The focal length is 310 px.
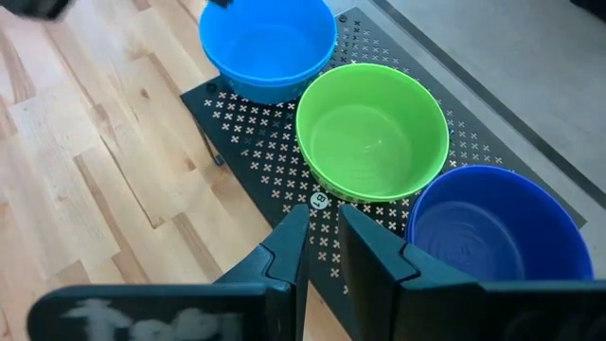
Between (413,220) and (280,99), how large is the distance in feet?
0.51

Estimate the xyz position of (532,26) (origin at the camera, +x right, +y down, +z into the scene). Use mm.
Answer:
(1391, -856, 1829)

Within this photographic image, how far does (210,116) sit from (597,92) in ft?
7.32

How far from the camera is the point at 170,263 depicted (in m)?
0.38

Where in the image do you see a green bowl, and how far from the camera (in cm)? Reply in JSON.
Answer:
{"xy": [372, 130], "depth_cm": 28.7}

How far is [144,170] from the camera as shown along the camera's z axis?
1.388 feet

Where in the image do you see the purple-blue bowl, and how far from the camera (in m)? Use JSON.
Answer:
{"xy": [497, 227], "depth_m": 0.247}

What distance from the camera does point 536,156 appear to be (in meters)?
1.49

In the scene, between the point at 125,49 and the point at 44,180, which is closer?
the point at 44,180

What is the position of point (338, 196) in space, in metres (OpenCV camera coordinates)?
(0.031, 0.023, 0.258)

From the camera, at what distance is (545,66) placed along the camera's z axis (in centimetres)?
171.8

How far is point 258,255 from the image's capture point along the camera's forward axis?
0.227ft

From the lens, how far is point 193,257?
15.09 inches

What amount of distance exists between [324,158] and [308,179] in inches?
0.92

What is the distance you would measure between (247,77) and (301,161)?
0.09 meters

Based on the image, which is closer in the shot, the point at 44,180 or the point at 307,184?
the point at 307,184

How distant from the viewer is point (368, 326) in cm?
7.9

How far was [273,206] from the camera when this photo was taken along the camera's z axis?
0.851 feet
